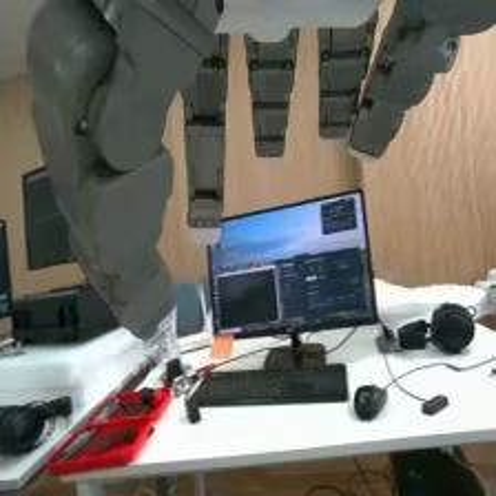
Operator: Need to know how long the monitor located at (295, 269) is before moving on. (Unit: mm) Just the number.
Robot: 540
